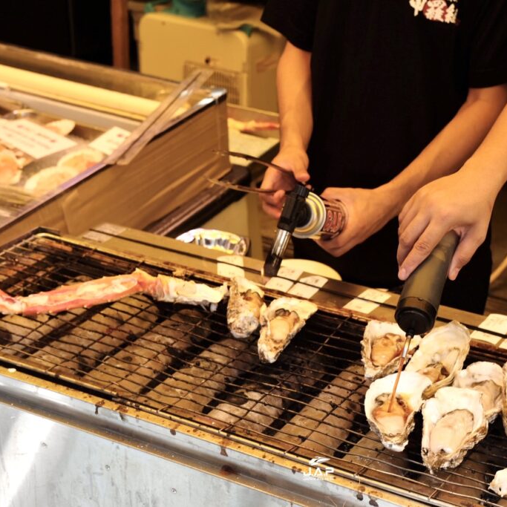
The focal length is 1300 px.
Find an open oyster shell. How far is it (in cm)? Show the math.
Location: (450, 426)
Opposite edges: (431, 473), (468, 389)
Size in the image = sqrt((468 - 431)**2 + (473 - 389)**2) = 92 px
True size ~ 10.4 cm
Depth = focal length * true size / size in the image = 1300 * 10.4 / 92 = 147.0 cm
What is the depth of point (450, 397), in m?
1.523
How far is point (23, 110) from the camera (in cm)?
240.5
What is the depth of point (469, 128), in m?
1.982
